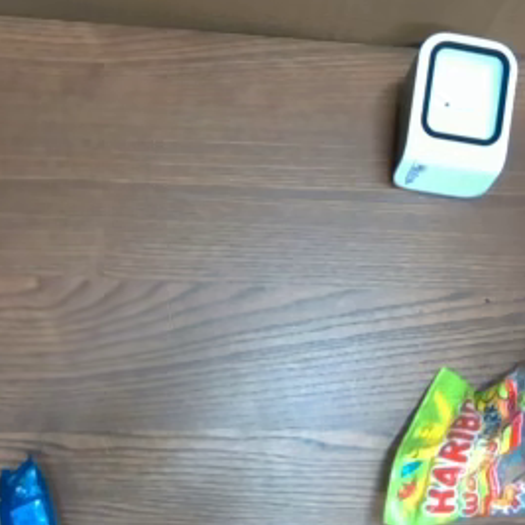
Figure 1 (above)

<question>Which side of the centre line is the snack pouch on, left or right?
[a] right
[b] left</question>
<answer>a</answer>
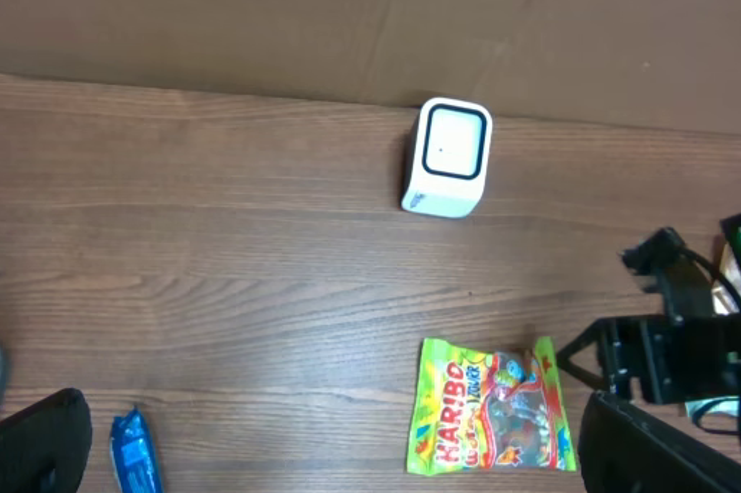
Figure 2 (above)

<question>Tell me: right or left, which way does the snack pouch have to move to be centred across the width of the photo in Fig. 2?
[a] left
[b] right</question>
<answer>a</answer>
